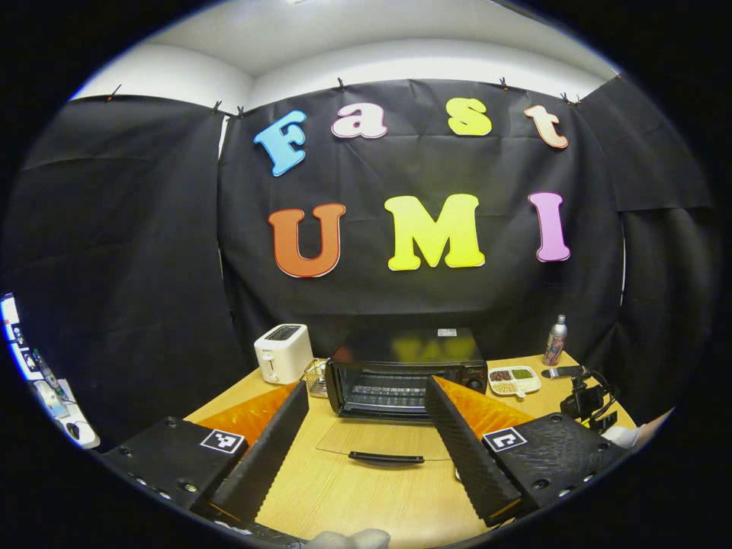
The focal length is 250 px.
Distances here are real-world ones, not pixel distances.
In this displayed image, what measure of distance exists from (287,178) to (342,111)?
1.269 feet

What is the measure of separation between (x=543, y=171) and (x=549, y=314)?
0.611 metres

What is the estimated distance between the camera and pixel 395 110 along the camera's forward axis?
737 mm

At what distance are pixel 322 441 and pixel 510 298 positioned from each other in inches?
28.83

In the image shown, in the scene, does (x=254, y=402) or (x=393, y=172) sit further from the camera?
(x=393, y=172)

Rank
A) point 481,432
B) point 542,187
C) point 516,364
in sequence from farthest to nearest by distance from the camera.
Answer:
point 542,187 > point 516,364 > point 481,432

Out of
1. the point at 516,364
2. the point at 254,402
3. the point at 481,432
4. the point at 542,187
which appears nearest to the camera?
the point at 481,432

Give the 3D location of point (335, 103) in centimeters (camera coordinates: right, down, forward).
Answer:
(-13.0, -80.7, 76.7)

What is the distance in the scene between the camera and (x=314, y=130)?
79.2cm

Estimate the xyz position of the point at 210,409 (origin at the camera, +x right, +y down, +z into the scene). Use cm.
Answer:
(-39.9, 38.6, 43.5)

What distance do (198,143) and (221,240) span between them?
1.642 feet

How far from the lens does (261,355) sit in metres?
0.586

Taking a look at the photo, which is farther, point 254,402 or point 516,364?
point 516,364

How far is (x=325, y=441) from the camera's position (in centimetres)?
38.6

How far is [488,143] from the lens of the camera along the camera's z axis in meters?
0.698

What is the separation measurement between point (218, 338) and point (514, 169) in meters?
1.311

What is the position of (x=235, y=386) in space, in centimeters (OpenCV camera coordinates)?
(-38.7, 37.0, 57.1)

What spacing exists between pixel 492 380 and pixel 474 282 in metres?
0.359

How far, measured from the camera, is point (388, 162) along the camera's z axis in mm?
767

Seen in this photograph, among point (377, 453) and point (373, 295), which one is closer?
point (377, 453)

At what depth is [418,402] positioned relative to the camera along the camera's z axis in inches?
18.18

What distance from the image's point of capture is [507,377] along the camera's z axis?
1.723 ft

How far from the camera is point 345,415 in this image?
0.453m
